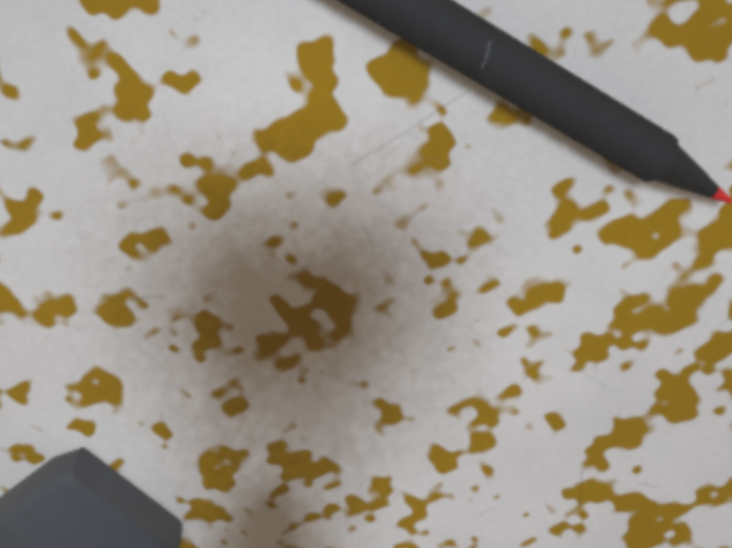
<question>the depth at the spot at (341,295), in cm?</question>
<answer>16.3 cm.</answer>
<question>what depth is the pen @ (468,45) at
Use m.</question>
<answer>0.133 m.</answer>
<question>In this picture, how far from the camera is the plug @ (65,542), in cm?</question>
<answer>17.9 cm.</answer>
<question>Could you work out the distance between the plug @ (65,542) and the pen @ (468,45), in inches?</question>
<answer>4.6 in.</answer>
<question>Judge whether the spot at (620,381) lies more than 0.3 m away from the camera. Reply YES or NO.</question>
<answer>NO.</answer>
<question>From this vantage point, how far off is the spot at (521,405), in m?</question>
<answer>0.178 m.</answer>
